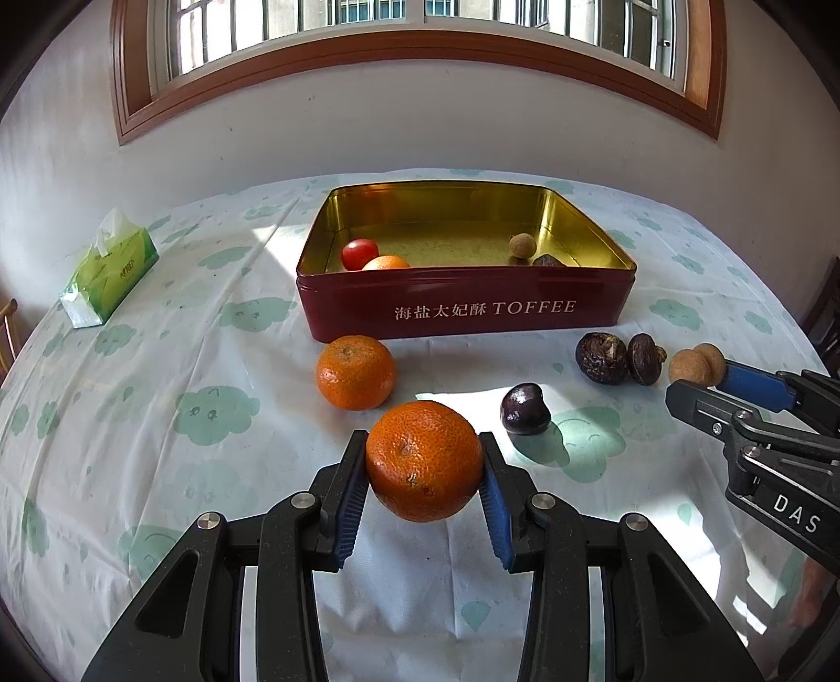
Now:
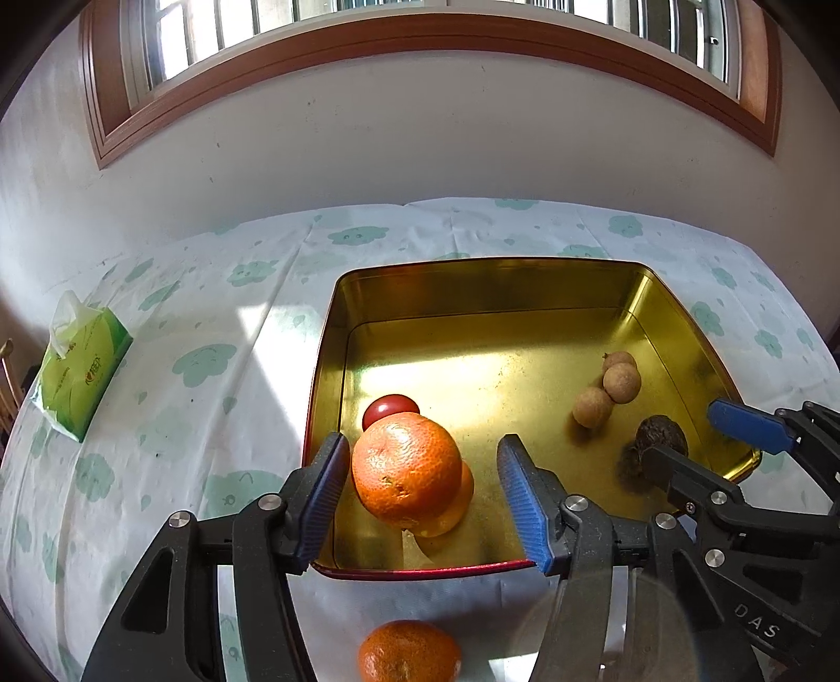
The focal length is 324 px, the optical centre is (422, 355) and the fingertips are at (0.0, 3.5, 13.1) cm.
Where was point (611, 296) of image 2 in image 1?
[529, 213]
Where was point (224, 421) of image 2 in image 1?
[240, 279]
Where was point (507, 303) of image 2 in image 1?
[452, 215]
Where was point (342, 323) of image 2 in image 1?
[330, 229]
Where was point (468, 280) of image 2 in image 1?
[424, 197]
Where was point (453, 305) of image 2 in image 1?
[414, 215]
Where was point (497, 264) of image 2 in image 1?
[444, 185]
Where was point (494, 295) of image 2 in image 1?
[443, 210]
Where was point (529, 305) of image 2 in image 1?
[467, 216]
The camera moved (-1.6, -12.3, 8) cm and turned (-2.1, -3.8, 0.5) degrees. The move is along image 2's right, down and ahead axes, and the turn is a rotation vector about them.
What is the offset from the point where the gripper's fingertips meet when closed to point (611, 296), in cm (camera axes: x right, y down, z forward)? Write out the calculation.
Same point in image 1: (529, 213)
Lens distortion: too large to triangulate
Depth ≈ 22.7 cm
Right of the camera ≈ 15.3 cm
Down from the camera ≈ -4.7 cm
From the fingertips = (right, down, depth) - fingertips = (15.3, -4.7, 22.7) - (0.0, 3.5, 13.1) = (15.3, -8.2, 9.6) cm
If I closed now, would that point be between the fingertips? no
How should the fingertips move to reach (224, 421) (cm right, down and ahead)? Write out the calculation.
Same point in image 1: (240, 279)
Lens distortion: too large to triangulate
Depth ≈ 18.7 cm
Right of the camera ≈ -13.5 cm
Down from the camera ≈ 4.5 cm
From the fingertips = (right, down, depth) - fingertips = (-13.5, 4.5, 18.7) - (0.0, 3.5, 13.1) = (-13.5, 1.0, 5.6) cm
If I closed now, would that point be between the fingertips? no
